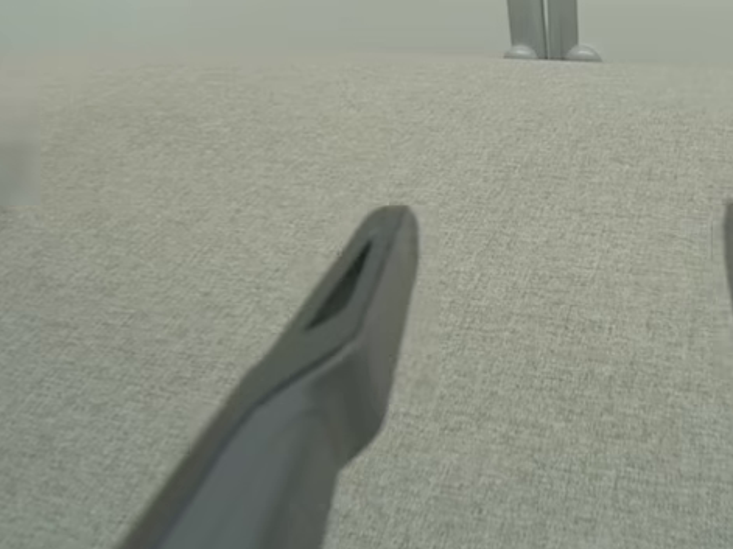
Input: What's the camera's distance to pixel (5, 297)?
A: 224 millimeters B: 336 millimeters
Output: B
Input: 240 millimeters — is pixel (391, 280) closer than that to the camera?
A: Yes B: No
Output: A
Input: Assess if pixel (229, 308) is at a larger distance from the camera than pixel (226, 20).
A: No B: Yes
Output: A
